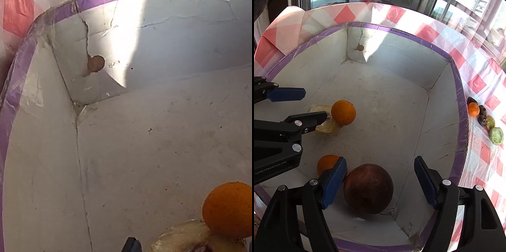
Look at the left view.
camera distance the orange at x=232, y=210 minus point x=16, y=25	-7.7 cm
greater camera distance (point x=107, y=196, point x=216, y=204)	point x=107, y=196
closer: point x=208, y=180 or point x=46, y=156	point x=46, y=156
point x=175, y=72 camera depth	28.4 cm
